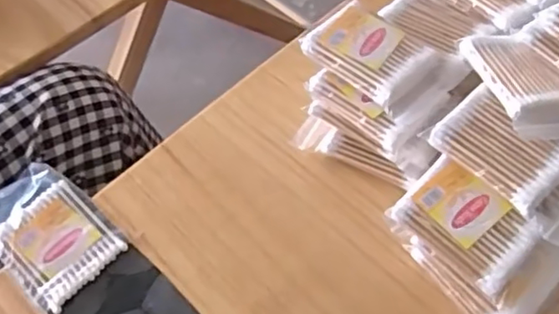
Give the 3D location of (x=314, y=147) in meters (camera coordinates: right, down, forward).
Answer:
(0.025, -0.007, 0.423)

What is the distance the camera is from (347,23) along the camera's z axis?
0.385 meters

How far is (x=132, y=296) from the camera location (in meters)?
0.382

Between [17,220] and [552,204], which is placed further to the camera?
[17,220]

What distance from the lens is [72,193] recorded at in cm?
42.1

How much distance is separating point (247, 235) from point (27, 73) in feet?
0.751

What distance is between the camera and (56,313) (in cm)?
37.9

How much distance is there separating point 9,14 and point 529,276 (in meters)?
0.453

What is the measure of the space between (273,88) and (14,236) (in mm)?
201

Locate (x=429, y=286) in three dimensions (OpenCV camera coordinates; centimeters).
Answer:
(9.3, 8.1, 37.1)

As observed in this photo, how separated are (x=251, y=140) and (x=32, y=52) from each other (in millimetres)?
196

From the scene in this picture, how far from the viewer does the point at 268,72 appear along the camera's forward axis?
0.468 metres

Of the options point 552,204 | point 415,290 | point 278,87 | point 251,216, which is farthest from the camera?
point 278,87

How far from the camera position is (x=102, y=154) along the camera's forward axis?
1.617 ft

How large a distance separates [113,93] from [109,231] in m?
0.146

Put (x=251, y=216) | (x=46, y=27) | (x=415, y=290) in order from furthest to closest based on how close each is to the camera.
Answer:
(x=46, y=27) → (x=251, y=216) → (x=415, y=290)

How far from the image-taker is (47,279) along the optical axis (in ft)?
1.273

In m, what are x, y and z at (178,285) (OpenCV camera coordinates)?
(-0.062, 0.080, 0.386)

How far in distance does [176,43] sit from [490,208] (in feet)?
3.469

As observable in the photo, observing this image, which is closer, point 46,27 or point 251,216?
point 251,216

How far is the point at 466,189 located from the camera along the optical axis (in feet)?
1.096

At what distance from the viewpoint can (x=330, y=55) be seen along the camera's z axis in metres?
0.373

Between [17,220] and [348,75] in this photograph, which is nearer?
[348,75]
